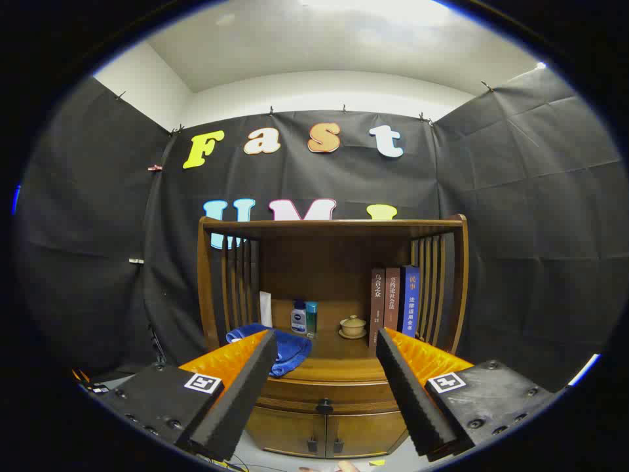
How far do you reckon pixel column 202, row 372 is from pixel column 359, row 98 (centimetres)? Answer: The distance is about 183.7 centimeters.
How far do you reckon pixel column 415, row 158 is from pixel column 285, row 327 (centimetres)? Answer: The distance is about 127.0 centimeters.
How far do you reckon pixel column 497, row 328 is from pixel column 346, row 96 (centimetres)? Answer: The distance is about 197.4 centimeters.
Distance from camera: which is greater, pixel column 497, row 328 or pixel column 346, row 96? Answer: My answer is pixel column 346, row 96.
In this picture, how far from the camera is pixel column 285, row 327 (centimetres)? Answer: About 71.4 centimeters.
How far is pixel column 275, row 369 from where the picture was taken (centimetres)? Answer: Close to 37.0 centimeters.
